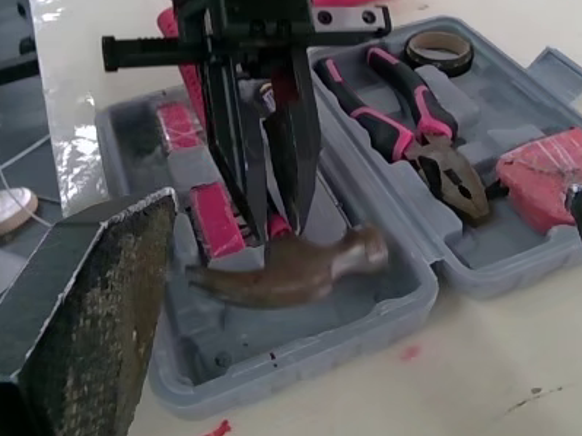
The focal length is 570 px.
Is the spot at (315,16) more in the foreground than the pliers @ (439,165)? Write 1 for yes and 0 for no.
1
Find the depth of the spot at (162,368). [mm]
Relative to the camera, the spot at (162,368) sits at a depth of 224 mm.
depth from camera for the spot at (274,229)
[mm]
The estimated depth of the spot at (274,229) from the camera is 233 mm.
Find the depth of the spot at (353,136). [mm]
The distance from the camera to the spot at (353,136) is 301 mm.
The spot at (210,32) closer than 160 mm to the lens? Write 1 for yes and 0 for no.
0
